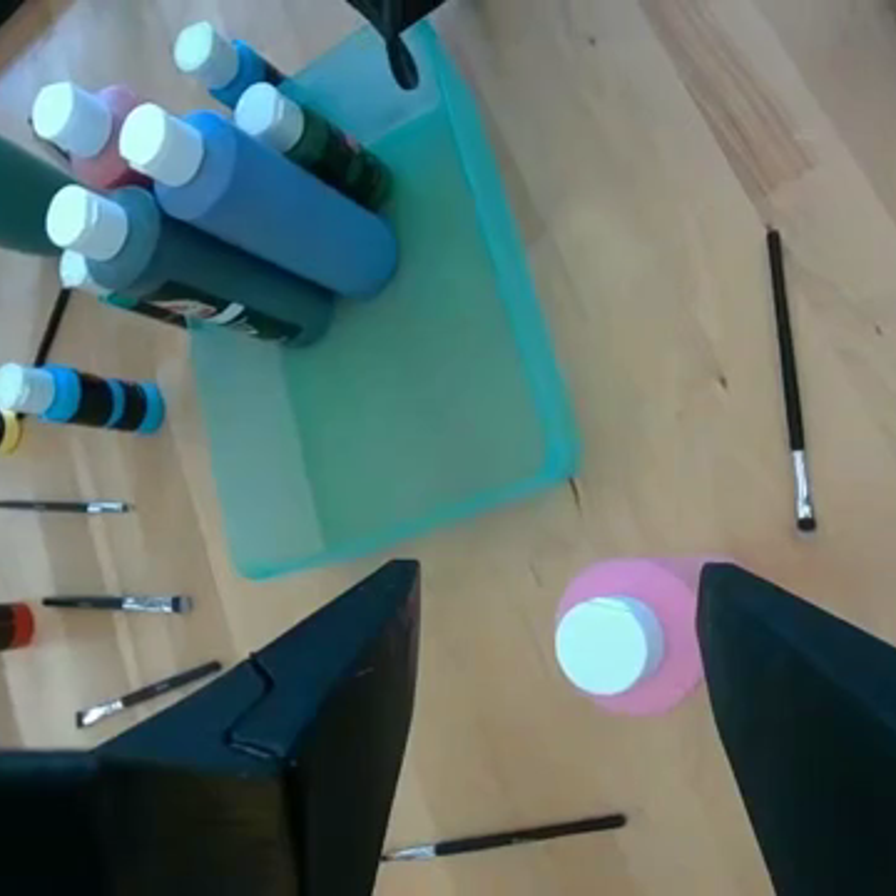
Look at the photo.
To swap the places of the purple bottle near [230, 187] and the pink bottle near [80, 115], which way in the image must the purple bottle near [230, 187] move, right or left? left
If I want a cropped picture showing the purple bottle near [230, 187] without the pink bottle near [80, 115], should I cut from the left or right side? left
